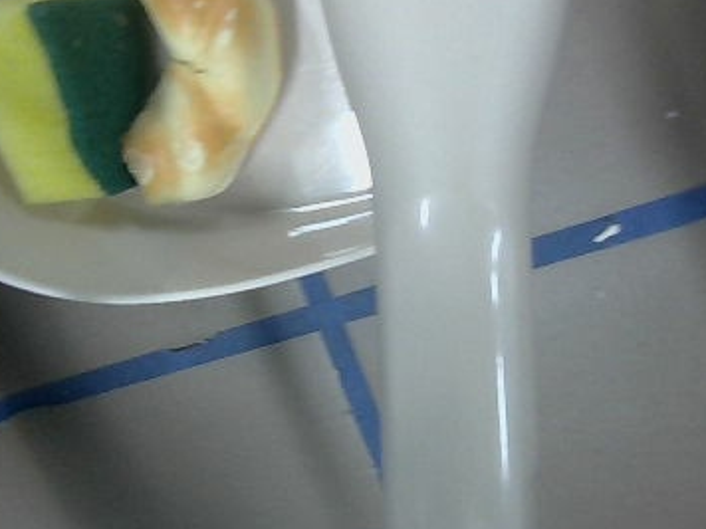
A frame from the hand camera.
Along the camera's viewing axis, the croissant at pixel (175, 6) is 0.260 m out.
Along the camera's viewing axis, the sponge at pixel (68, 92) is 0.264 m out.
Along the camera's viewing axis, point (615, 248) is 0.278 m out.
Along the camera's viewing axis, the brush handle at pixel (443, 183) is 0.129 m out.
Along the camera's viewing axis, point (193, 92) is 0.269 m out.
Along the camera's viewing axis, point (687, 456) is 0.294 m out.
